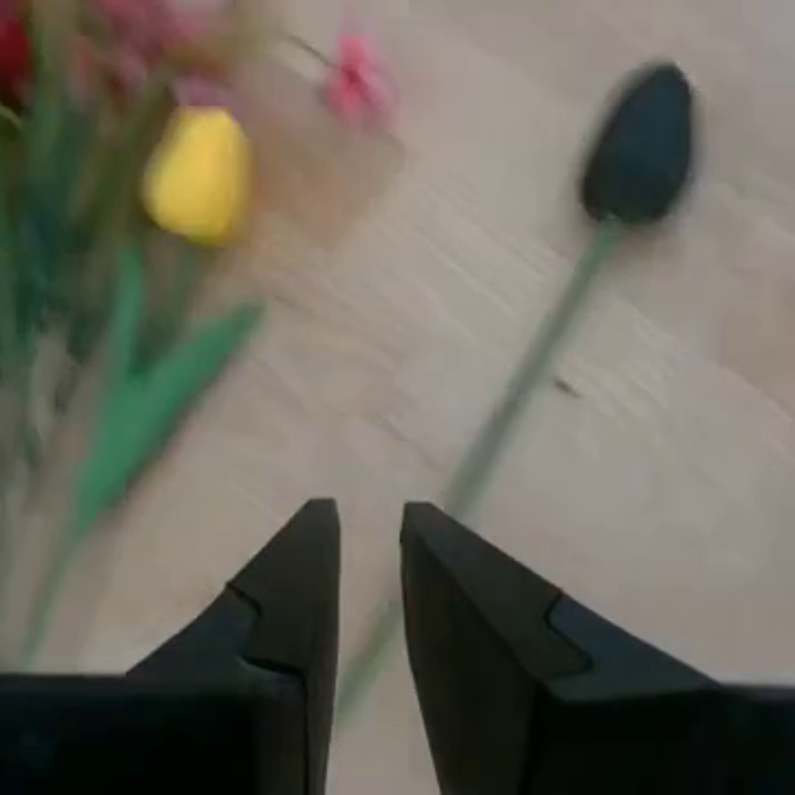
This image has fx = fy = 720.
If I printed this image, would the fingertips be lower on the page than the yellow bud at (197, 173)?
Yes
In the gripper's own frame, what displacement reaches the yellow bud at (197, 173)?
1.9 inches left, 1.7 inches up, 6.2 inches forward
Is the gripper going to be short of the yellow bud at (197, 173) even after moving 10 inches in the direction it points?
No
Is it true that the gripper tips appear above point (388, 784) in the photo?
Yes
